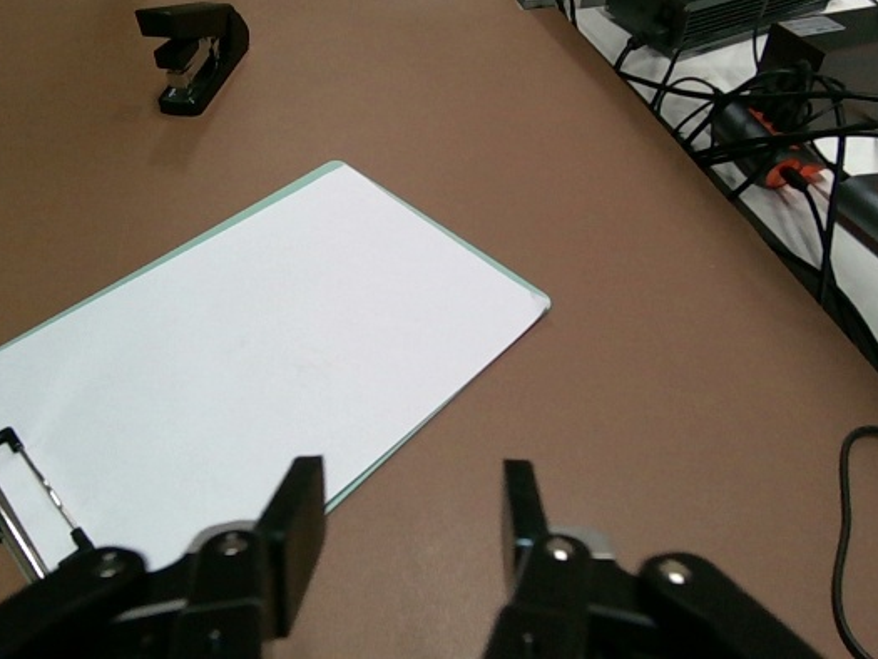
Question: Robot, is the clipboard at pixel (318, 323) under 370 mm from your finger tips? (yes/no)
Answer: Yes

